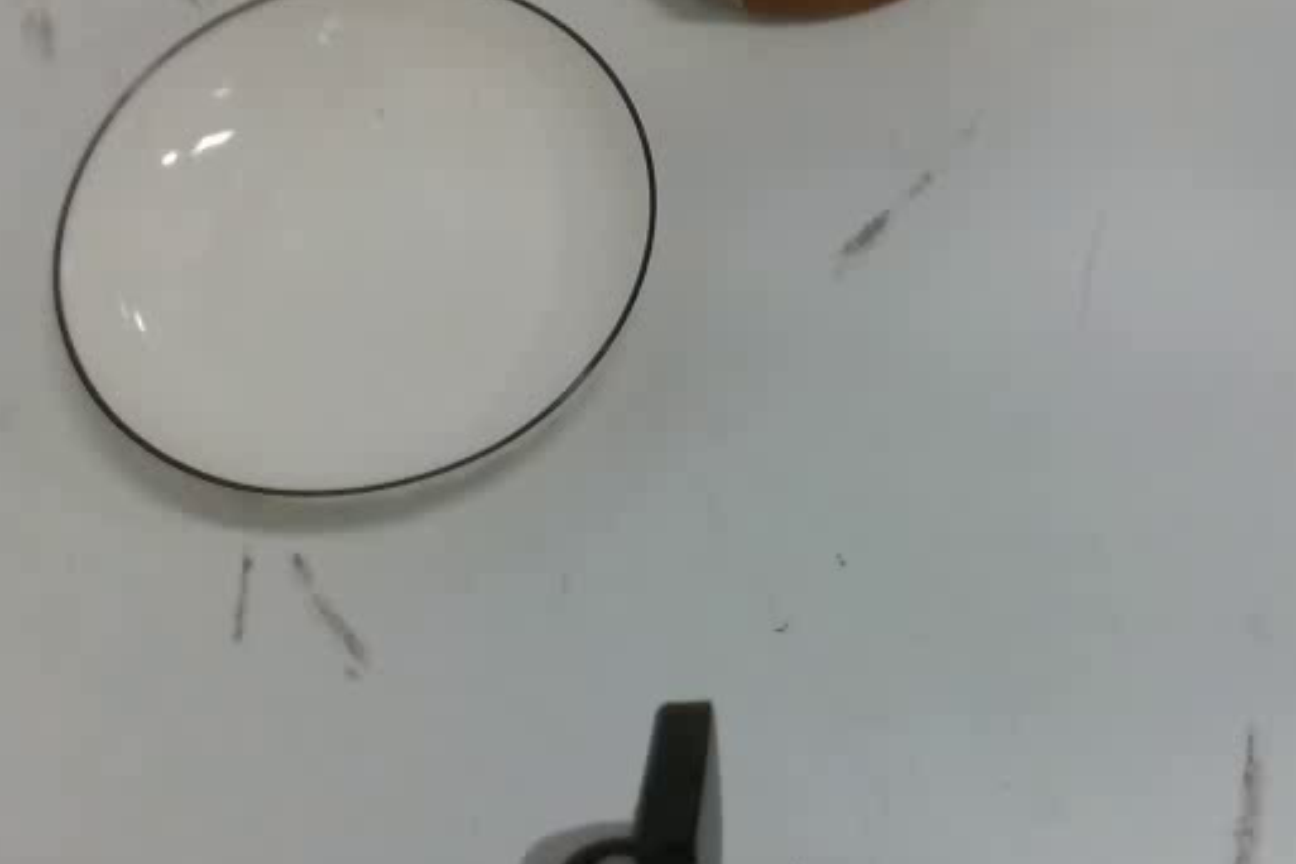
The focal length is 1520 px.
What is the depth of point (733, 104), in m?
0.49
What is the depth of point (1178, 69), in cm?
49.1
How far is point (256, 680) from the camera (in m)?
0.43
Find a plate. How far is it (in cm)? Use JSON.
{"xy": [354, 231], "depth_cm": 47.8}
